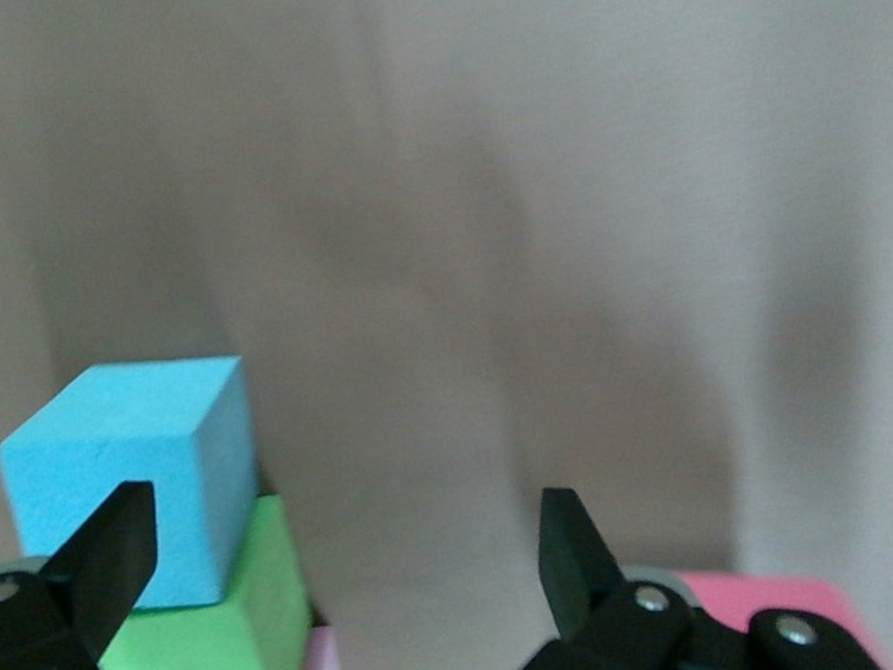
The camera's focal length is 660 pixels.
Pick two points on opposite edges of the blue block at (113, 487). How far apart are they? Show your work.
True span ≈ 8.2 cm
Edges: (7, 494), (256, 478)
Apparent span = √((256 - 7)² + (494 - 478)²) = 250 px
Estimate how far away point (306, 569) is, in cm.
26.4
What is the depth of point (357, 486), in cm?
25.0
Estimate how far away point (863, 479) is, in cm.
22.1
